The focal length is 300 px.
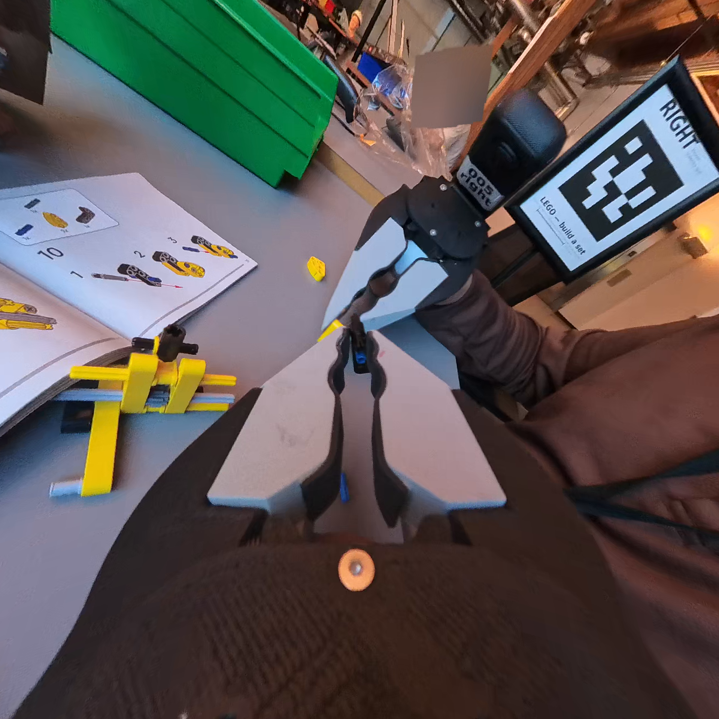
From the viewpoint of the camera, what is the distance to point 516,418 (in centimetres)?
48.5

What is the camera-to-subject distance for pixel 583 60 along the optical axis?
4416mm

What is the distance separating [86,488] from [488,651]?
13.0 cm

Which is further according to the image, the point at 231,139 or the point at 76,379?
the point at 231,139

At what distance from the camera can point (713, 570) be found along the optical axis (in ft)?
0.560

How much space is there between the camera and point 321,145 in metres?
0.477

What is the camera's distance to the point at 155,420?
0.447 ft

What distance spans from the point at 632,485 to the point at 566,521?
23.3 centimetres

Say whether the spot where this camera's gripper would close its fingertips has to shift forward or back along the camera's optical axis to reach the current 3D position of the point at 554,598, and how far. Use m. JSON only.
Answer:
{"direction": "back", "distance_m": 0.105}

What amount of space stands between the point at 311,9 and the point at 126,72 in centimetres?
503.2

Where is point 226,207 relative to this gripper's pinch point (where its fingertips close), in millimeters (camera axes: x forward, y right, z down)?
(112, -116, -118)

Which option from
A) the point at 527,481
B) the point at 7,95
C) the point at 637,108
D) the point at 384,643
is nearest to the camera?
the point at 384,643

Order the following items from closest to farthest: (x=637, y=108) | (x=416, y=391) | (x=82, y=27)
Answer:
1. (x=416, y=391)
2. (x=82, y=27)
3. (x=637, y=108)

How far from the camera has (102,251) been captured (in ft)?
0.540

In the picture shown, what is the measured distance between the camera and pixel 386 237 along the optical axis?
0.228 meters

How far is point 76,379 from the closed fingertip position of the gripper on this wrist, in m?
0.115

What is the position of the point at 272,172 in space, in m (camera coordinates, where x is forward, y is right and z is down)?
(0.326, -0.094, -0.202)

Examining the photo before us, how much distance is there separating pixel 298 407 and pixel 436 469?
0.041 metres

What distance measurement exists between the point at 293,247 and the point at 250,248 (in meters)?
0.053

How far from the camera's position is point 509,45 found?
4675mm

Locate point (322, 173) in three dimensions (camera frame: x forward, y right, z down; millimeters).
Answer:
(467, -57, -288)

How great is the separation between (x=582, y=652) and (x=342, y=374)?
3.38 inches

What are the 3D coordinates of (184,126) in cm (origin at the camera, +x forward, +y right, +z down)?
(30.0, -17.4, -23.2)

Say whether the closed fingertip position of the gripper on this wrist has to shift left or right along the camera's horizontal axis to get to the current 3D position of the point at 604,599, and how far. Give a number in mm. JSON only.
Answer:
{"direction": "right", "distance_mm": 41}

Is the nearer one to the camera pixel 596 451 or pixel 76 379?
pixel 76 379

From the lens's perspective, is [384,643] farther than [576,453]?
No

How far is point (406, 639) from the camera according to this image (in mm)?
43
